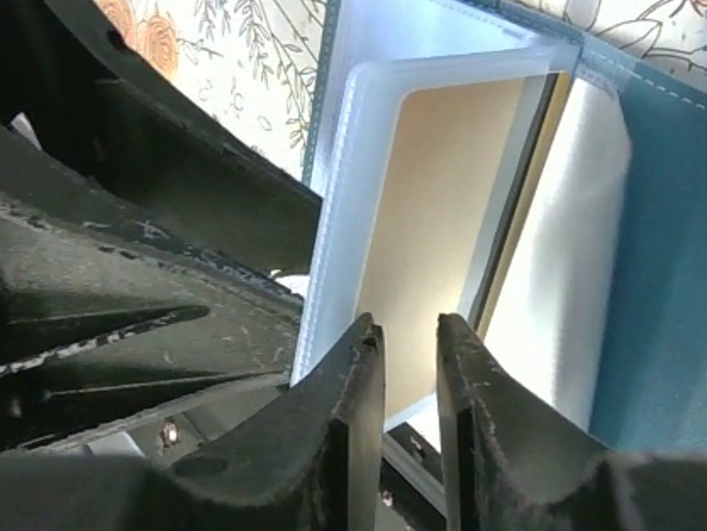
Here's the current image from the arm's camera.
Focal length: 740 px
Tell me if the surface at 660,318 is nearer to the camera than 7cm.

no

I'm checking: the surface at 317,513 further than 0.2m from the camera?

no

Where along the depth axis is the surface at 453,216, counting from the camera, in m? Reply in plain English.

The surface at 453,216 has a depth from the camera of 0.158m.

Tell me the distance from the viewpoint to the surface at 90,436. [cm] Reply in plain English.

The camera sees the surface at 90,436 at a depth of 16.4cm.

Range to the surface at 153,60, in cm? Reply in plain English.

The depth of the surface at 153,60 is 30.5cm.

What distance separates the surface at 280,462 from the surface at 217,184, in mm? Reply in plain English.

The vector from the surface at 280,462 to the surface at 217,184 has a length of 119mm.

